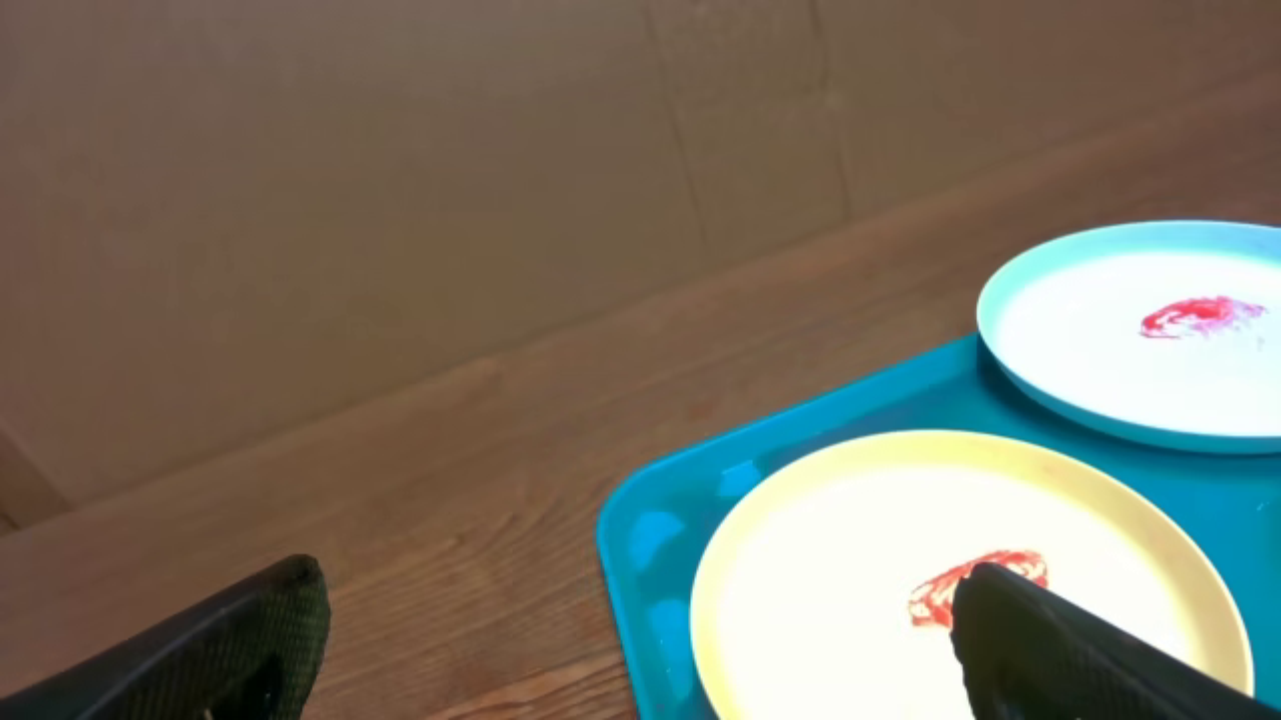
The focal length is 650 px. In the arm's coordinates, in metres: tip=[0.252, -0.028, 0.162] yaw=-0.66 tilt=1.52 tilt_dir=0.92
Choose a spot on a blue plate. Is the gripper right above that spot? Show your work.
Blue plate: at (1141, 323)
Going straight down, the gripper lands: below the picture
Offset right in the picture ≈ 0.242 m
Offset up in the picture ≈ 0.255 m
Picture right, in the arm's axes = (cos(yaw), sin(yaw)) = (cos(-0.66), sin(-0.66)) = (0.790, -0.613)
Picture up, in the arm's axes = (-sin(yaw), cos(yaw)) = (0.613, 0.790)
Move = offset right * picture right + offset up * picture up = 0.242 * (0.790, -0.613) + 0.255 * (0.613, 0.790) = (0.347, 0.053) m
Target = tip + move = (0.252, -0.028) + (0.347, 0.053) = (0.599, 0.025) m
Distance to move = sqrt(0.347^2 + 0.053^2) = 0.351 m
Lined up (within 0.02 m)? 0.351 >= 0.02, so no
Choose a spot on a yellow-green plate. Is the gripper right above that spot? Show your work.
Yellow-green plate: at (841, 571)
Going straight down, the gripper lands: below the picture
Offset right in the picture ≈ 0.044 m
Offset up in the picture ≈ 0.139 m
Picture right, in the arm's axes = (cos(yaw), sin(yaw)) = (cos(-0.66), sin(-0.66)) = (0.790, -0.613)
Picture up, in the arm's axes = (-sin(yaw), cos(yaw)) = (0.613, 0.790)
Move = offset right * picture right + offset up * picture up = 0.044 * (0.790, -0.613) + 0.139 * (0.613, 0.790) = (0.120, 0.083) m
Target = tip + move = (0.252, -0.028) + (0.120, 0.083) = (0.372, 0.055) m
Distance to move = sqrt(0.120^2 + 0.083^2) = 0.146 m
Lined up (within 0.02 m)? 0.146 >= 0.02, so no
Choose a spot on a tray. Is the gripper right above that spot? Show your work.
Tray: at (661, 529)
Going straight down, the gripper lands: below the picture
Offset right in the picture ≈ -0.039 m
Offset up in the picture ≈ 0.194 m
Picture right, in the arm's axes = (cos(yaw), sin(yaw)) = (cos(-0.66), sin(-0.66)) = (0.790, -0.613)
Picture up, in the arm's axes = (-sin(yaw), cos(yaw)) = (0.613, 0.790)
Move = offset right * picture right + offset up * picture up = -0.039 * (0.790, -0.613) + 0.194 * (0.613, 0.790) = (0.088, 0.177) m
Target = tip + move = (0.252, -0.028) + (0.088, 0.177) = (0.340, 0.149) m
Distance to move = sqrt(0.088^2 + 0.177^2) = 0.198 m
Lined up (within 0.02 m)? 0.198 >= 0.02, so no
